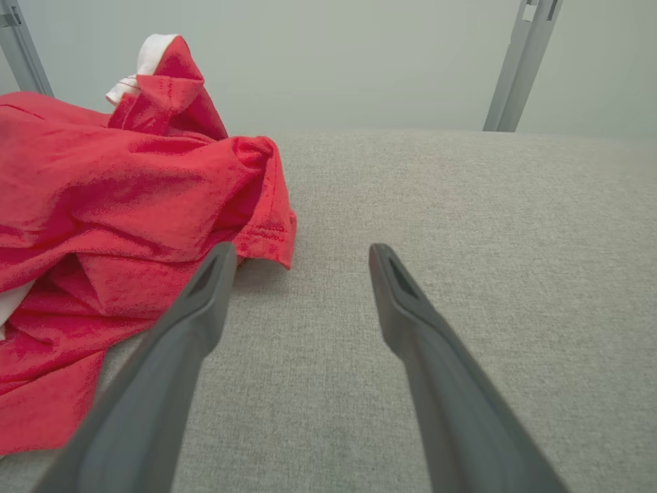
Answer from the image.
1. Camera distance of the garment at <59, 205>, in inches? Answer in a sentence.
The garment at <59, 205> lies at roughly 6 in from the camera.
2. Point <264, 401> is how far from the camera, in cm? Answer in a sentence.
The camera is separated from point <264, 401> by 17 cm.
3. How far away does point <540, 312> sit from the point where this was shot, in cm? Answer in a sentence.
Seen from the camera, point <540, 312> lies at a depth of 21 cm.
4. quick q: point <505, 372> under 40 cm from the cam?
Yep.
